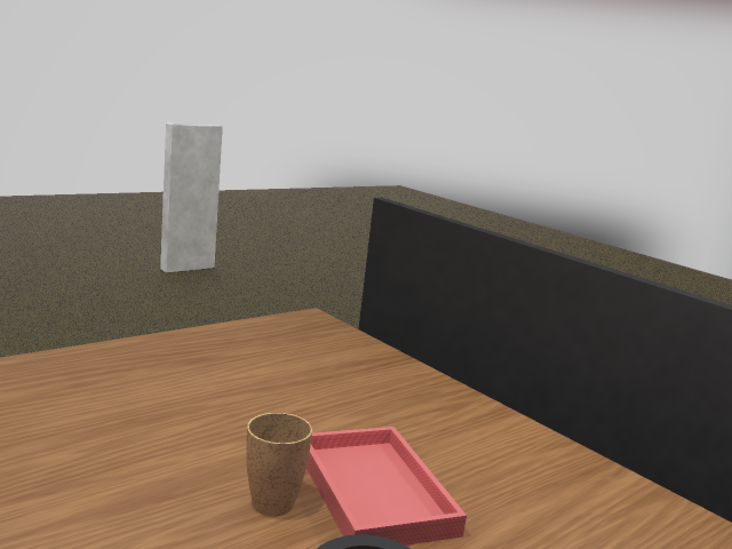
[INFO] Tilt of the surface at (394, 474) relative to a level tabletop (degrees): 0
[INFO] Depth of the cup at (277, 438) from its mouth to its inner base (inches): 3.1
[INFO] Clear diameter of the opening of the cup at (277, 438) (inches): 2.3
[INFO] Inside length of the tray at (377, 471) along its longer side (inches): 6.4
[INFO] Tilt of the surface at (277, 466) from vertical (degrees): 4
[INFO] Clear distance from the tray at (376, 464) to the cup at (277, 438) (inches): 1.0
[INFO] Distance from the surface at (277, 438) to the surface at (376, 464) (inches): 5.1
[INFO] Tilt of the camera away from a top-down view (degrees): 74
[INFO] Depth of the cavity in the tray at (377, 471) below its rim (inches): 0.7
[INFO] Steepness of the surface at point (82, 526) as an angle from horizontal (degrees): 0
